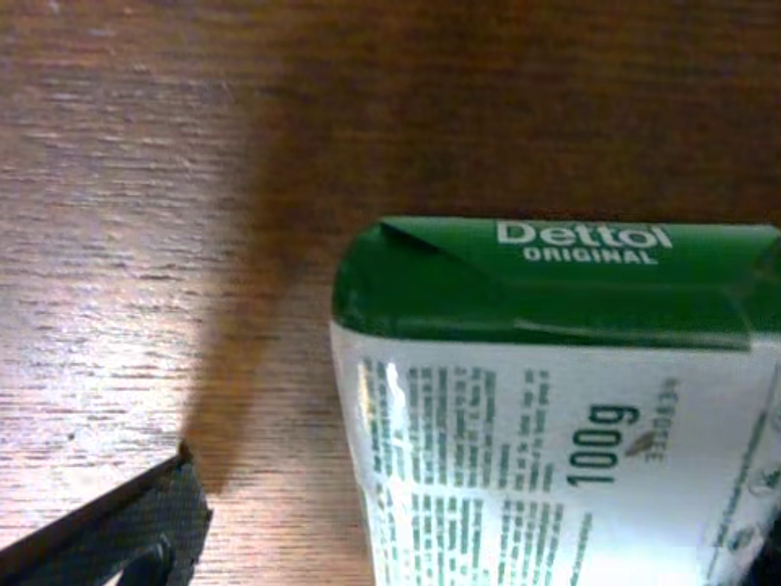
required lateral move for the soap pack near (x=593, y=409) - Right.
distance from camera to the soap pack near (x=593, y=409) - 50 millimeters.
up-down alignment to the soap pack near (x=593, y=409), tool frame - 40 millimeters up.
